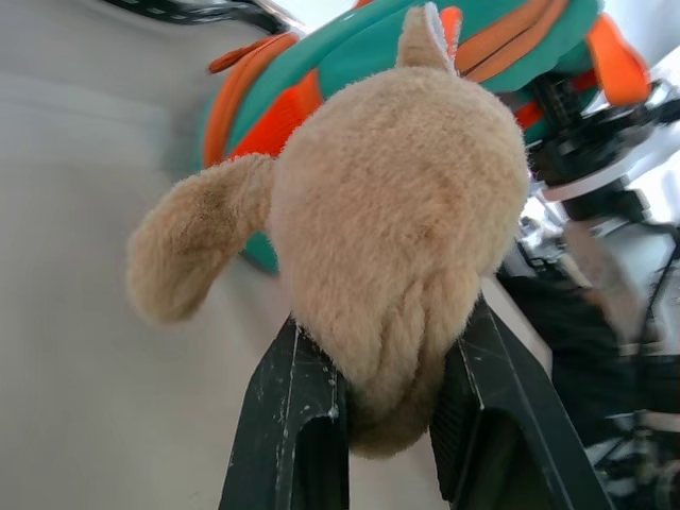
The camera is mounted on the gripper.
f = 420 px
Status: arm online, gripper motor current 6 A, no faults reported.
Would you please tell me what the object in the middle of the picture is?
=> It is a tan, fuzzy plush toy.
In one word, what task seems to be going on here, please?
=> Grasping
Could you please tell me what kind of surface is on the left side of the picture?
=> A plain, pale grey surface
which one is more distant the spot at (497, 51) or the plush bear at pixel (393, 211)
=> The spot at (497, 51)
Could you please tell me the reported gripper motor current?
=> 6 A
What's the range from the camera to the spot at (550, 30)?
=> 212 mm
